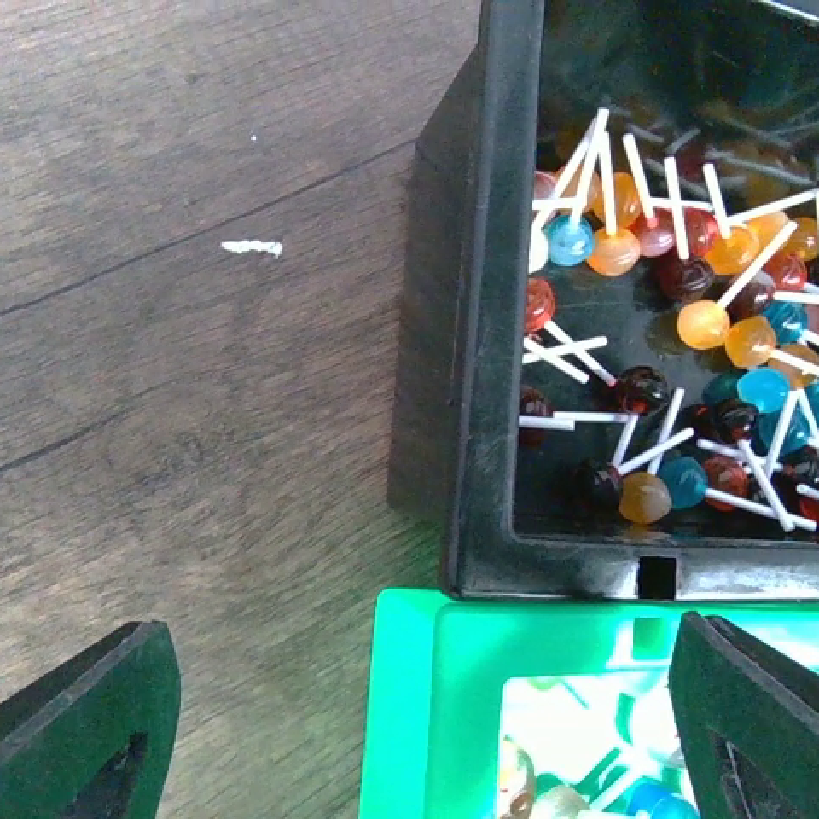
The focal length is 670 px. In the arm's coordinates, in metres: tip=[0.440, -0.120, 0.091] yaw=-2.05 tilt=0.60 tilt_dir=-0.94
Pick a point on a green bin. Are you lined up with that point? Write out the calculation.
Green bin: pixel (432, 719)
Spot straight below the gripper: (422, 655)
Offset right in the image ≈ 0.002 m
Offset up in the image ≈ -0.009 m
Image right, in the arm's axes = (cos(yaw), sin(yaw)) = (cos(-2.05), sin(-2.05)) = (-0.461, -0.887)
Image up, in the arm's axes = (-sin(yaw), cos(yaw)) = (0.887, -0.461)
Move = offset right × image right + offset up × image up = 0.002 × (-0.461, -0.887) + (-0.009) × (0.887, -0.461) = (-0.009, 0.002) m
Goal = tip + move = (0.440, -0.120) + (-0.009, 0.002) = (0.431, -0.118) m
Length of the move = √((-0.009)² + 0.002²) = 0.009 m
Lined up (within 0.02 m)? 0.009 < 0.02, so yes
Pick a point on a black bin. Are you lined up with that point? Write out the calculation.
Black bin: pixel (475, 343)
Spot straight below the gripper: (422, 655)
Offset right in the image ≈ 0.009 m
Offset up in the image ≈ 0.046 m
Image right, in the arm's axes = (cos(yaw), sin(yaw)) = (cos(-2.05), sin(-2.05)) = (-0.461, -0.887)
Image up, in the arm's axes = (-sin(yaw), cos(yaw)) = (0.887, -0.461)
Move = offset right × image right + offset up × image up = 0.009 × (-0.461, -0.887) + 0.046 × (0.887, -0.461) = (0.037, -0.029) m
Goal = tip + move = (0.440, -0.120) + (0.037, -0.029) = (0.477, -0.149) m
Length of the move = √(0.037² + (-0.029)²) = 0.047 m
Lined up (within 0.02 m)? 0.047 ≥ 0.02, so no
